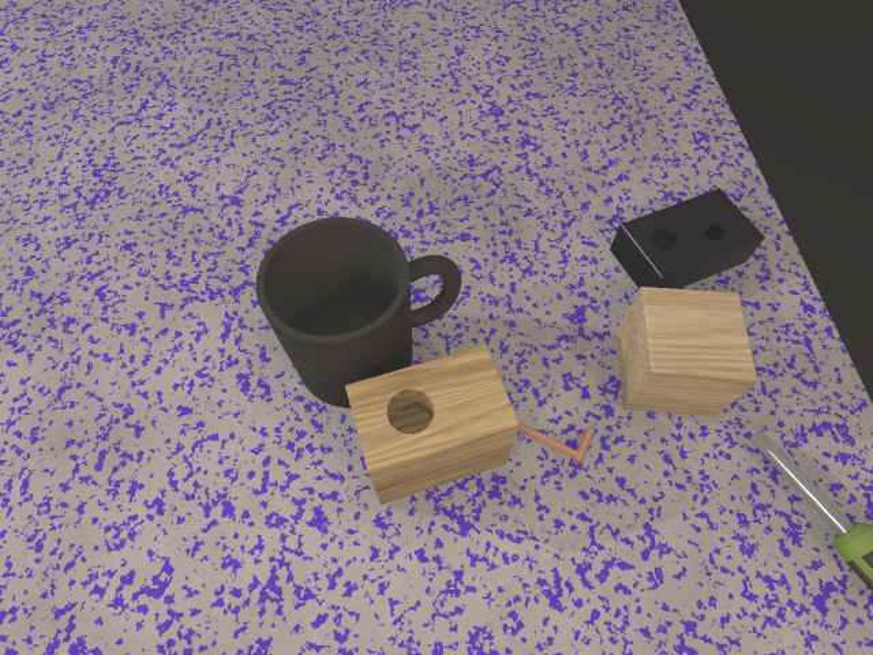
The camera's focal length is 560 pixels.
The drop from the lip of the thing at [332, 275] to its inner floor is 7 centimetres.
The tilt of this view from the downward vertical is 30 deg.
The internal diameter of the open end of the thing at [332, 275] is 6 centimetres.
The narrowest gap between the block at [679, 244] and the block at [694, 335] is 2 centimetres.
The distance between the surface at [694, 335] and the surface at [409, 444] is 15 centimetres.
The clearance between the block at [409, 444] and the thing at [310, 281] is 1 centimetre.
